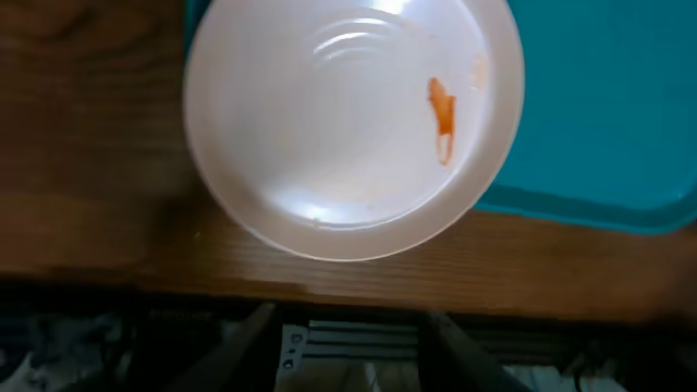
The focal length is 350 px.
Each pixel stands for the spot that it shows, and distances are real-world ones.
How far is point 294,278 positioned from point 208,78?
0.17 meters

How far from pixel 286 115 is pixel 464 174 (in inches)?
4.86

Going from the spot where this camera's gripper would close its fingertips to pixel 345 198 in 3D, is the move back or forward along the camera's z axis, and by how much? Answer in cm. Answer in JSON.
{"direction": "forward", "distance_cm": 14.3}

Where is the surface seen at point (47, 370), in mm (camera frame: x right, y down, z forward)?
(-234, 134, 271)

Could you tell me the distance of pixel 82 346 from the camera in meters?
0.26

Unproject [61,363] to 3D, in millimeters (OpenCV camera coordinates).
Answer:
(-222, 127, 269)

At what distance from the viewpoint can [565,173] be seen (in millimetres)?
271

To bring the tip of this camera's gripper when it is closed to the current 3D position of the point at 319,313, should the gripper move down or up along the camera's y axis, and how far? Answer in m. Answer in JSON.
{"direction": "down", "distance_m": 0.066}

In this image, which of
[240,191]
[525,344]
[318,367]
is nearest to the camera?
[240,191]

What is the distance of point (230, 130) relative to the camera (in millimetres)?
201

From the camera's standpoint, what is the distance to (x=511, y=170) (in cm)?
26.2

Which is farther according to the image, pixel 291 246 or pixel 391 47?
pixel 291 246

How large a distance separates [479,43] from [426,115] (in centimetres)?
5.0

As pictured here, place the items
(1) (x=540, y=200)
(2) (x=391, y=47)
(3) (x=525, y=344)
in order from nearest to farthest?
(2) (x=391, y=47) → (1) (x=540, y=200) → (3) (x=525, y=344)

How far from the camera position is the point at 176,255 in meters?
0.26

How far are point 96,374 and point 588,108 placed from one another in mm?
422

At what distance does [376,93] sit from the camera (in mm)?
209

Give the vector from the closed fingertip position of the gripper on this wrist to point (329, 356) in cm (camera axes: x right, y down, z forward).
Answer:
(-1.8, 11.0, 22.4)

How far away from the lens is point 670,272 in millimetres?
365

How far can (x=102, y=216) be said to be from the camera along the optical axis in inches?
9.06

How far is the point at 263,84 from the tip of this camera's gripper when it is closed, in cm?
14.7

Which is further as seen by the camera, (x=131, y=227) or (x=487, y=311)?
(x=487, y=311)

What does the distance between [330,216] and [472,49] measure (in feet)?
0.44

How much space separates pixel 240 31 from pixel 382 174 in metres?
0.12

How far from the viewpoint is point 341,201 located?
0.783 feet

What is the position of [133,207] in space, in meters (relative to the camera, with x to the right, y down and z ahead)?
(-0.142, 0.006, 0.230)

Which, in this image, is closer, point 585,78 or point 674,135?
point 585,78
